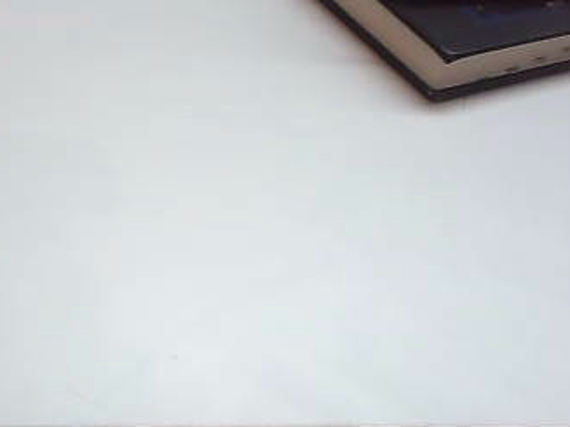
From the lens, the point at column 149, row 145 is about 302 mm away.
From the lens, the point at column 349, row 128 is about 338 mm away.
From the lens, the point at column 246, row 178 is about 301 mm away.
